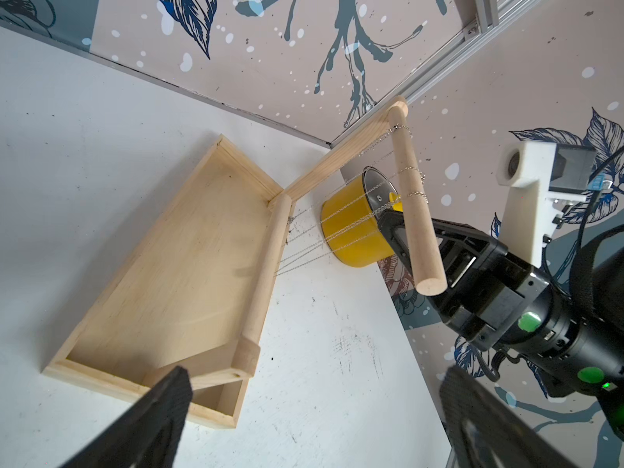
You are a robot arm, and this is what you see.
Does the point at [27, 288] appear closer to the camera than the point at [298, 188] in this picture?
Yes
The point at [576, 71] vs the point at [507, 397], which is nearer the lens? Tell me briefly.
The point at [576, 71] is nearer.
Please estimate how far the point at [403, 387] lies from the point at [557, 403]. Measure in centimeters. No need to be exact. Tell me briefly.
Estimated: 28 cm.
